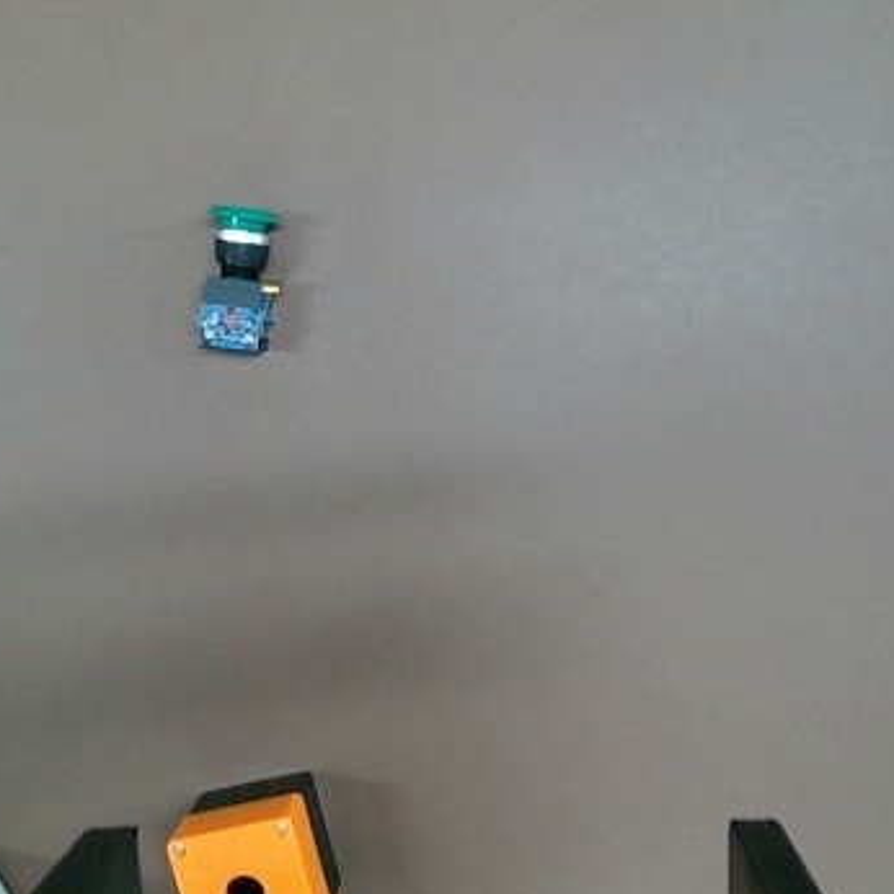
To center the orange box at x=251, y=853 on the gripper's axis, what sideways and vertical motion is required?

left by 13 cm, then down by 19 cm

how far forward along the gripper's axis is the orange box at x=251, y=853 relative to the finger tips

37 cm

